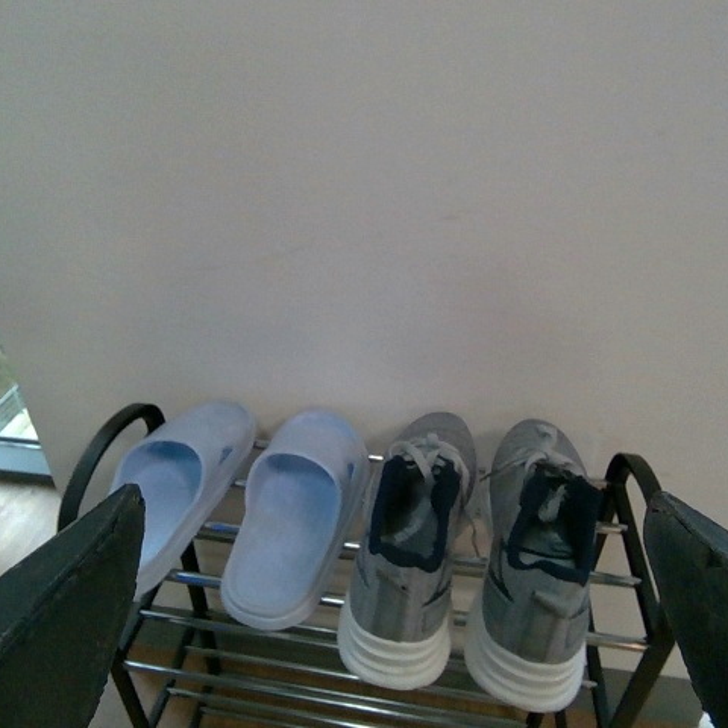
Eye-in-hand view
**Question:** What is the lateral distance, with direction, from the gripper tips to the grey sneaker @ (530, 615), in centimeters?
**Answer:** From here, 10.6 centimeters to the right.

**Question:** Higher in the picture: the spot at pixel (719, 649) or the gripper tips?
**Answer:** In the picture, the gripper tips appear higher than the spot at pixel (719, 649).

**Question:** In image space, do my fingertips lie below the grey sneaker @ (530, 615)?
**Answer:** No.

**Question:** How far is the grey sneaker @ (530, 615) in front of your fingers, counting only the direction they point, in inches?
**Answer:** Around 6.8 inches forward.

